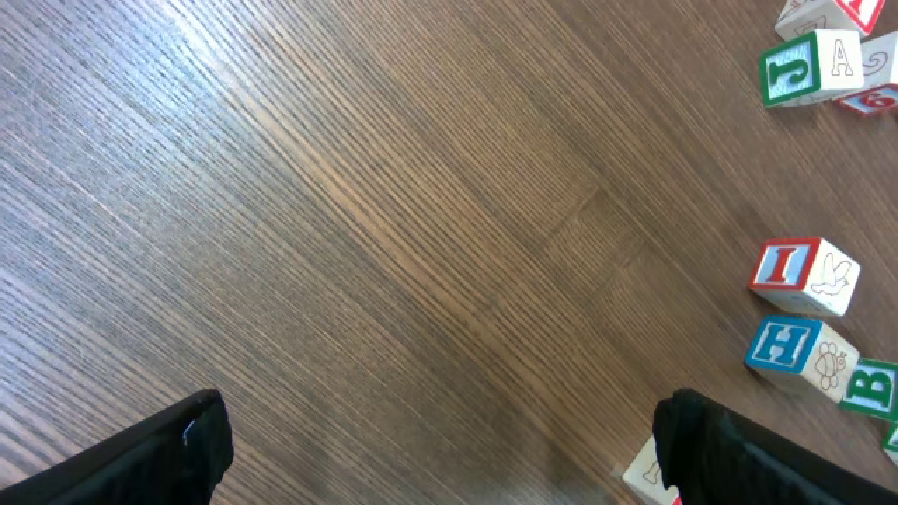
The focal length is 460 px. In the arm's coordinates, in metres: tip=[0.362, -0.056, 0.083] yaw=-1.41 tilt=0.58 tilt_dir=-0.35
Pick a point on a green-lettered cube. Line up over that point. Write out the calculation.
Green-lettered cube: at (872, 393)
Where the gripper would land: (376, 347)
Offset right in the picture ≈ 0.267 m
Offset up in the picture ≈ -0.034 m
Picture right, in the arm's axes = (cos(yaw), sin(yaw)) = (cos(-1.41), sin(-1.41)) = (0.160, -0.987)
Picture up, in the arm's axes = (-sin(yaw), cos(yaw)) = (0.987, 0.160)
Move = offset right × picture right + offset up × picture up = 0.267 × (0.160, -0.987) + (-0.034) × (0.987, 0.160) = (0.009, -0.269) m
Goal = tip + move = (0.362, -0.056) + (0.009, -0.269) = (0.371, -0.325) m
Distance to move = √(0.009² + (-0.269)²) = 0.269 m
Already lined up (within 0.02 m)? 0.269 ≥ 0.02, so no
